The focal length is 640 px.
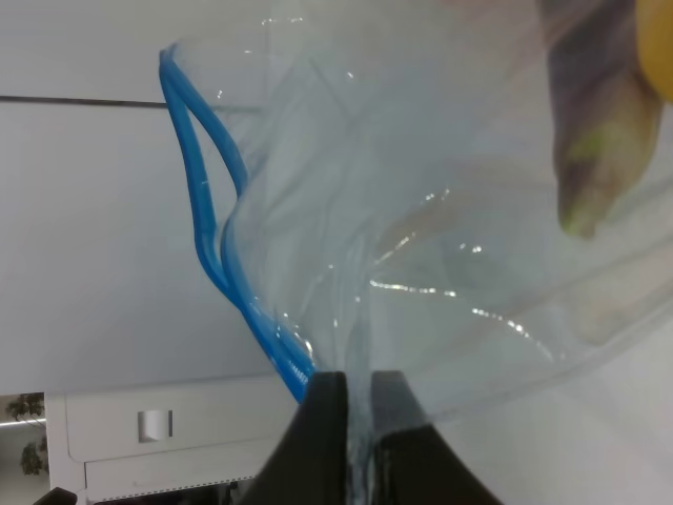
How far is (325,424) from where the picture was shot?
95mm

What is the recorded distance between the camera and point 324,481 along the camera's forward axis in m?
0.081

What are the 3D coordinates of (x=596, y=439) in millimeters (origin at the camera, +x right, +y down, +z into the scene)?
(111, 80, 278)

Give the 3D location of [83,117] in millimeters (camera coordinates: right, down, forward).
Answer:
(-240, -128, 609)

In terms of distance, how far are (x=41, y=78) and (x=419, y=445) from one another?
59.4 cm

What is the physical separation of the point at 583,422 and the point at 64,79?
52.0 cm

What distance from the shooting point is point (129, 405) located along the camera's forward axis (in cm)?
132.4

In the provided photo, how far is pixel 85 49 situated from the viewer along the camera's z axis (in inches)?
22.72

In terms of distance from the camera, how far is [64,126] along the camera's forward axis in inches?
23.95

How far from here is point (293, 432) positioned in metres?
0.093

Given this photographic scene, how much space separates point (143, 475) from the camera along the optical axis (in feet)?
4.551

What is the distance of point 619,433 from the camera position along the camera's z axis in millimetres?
266

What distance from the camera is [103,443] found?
52.93 inches

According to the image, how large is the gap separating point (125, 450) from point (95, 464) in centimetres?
6.4

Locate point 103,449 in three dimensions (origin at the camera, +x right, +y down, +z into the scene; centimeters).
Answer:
(-49.1, 41.0, 135.0)
